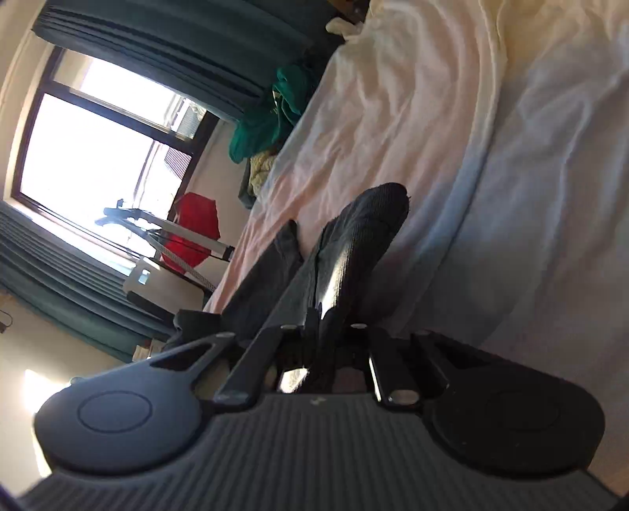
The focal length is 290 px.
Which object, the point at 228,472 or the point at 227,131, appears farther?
the point at 227,131

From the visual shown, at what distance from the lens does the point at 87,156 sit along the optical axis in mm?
1403

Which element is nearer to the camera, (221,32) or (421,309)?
(421,309)

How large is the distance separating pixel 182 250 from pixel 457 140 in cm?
124.8

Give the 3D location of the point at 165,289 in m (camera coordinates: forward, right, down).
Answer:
(0.943, -0.561, 0.150)

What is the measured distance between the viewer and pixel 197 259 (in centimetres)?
124.4

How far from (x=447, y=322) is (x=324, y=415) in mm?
107

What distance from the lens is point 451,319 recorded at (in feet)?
0.45

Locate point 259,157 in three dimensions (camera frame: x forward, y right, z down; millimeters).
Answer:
(1296, -288, -419)

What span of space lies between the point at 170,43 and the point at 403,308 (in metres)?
1.72

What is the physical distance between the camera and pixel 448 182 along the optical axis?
179 mm

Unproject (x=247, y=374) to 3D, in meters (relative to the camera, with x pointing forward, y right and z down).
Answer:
(0.064, -0.018, 0.030)

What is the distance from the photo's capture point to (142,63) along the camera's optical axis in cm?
110.6

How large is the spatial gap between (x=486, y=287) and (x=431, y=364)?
0.261 ft

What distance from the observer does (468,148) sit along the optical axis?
0.566 feet

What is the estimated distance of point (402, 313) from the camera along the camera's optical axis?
6.58 inches

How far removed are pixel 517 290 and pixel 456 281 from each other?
0.04 meters

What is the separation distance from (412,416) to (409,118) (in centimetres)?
26.5

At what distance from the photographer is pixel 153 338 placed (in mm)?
1571

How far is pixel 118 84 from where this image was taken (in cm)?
129.9

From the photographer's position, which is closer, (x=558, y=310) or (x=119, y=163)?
(x=558, y=310)

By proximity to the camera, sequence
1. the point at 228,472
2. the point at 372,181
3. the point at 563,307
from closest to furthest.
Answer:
1. the point at 228,472
2. the point at 563,307
3. the point at 372,181

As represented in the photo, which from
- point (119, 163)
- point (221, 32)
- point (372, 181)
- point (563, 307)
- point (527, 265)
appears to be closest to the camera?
point (563, 307)
